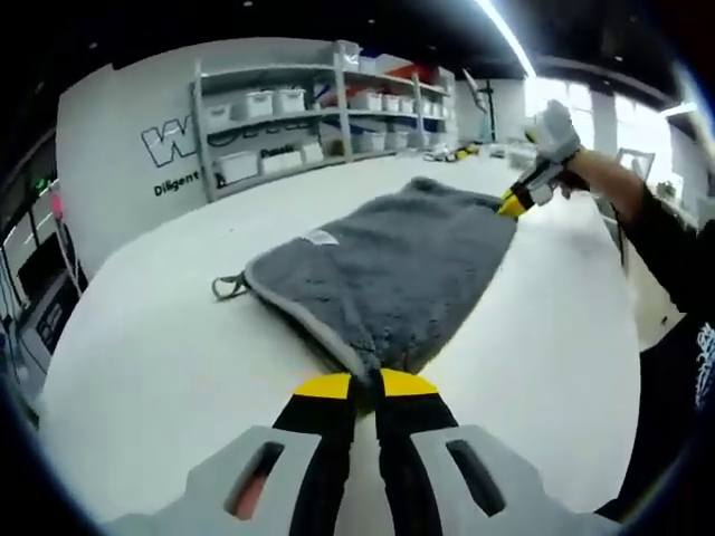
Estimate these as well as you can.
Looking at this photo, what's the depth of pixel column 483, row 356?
Around 12.9cm.
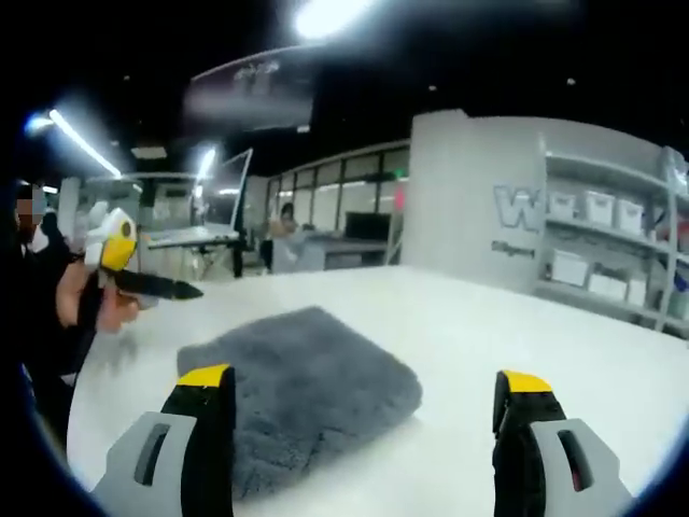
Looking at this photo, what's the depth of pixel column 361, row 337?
Around 22.0cm.
